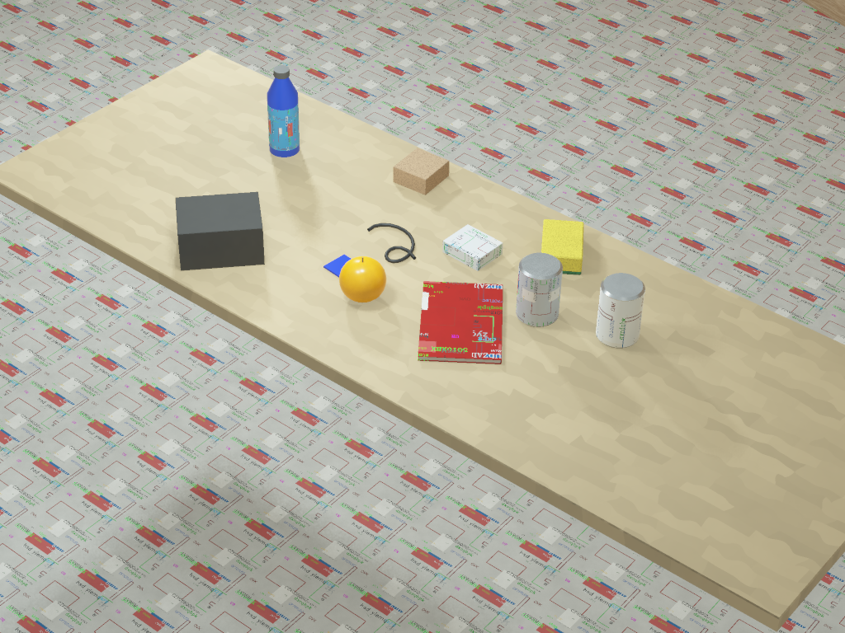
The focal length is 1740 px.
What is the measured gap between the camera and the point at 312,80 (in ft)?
16.367

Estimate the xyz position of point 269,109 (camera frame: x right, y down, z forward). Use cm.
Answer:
(-29.2, -39.5, 330.6)

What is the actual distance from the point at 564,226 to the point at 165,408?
118.6 centimetres

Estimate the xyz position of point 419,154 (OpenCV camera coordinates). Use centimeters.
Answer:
(-0.6, -30.9, 331.1)

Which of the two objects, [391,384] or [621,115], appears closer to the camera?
[391,384]

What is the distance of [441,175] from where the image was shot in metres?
3.294

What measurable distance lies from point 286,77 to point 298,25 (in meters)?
2.014

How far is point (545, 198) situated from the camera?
4.554 metres

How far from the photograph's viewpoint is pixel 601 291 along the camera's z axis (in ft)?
9.460

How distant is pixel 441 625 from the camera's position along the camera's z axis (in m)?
3.418

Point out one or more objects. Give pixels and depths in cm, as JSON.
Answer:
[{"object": "sponge", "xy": [564, 243], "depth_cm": 309.5}]

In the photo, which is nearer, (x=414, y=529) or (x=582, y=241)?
(x=582, y=241)

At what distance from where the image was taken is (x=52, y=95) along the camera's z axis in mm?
4903

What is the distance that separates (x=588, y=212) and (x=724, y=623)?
1.398 meters

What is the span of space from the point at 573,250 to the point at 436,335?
0.324m

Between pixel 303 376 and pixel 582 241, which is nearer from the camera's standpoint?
pixel 582 241

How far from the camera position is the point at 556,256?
120.71 inches

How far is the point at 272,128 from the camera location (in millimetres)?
3326
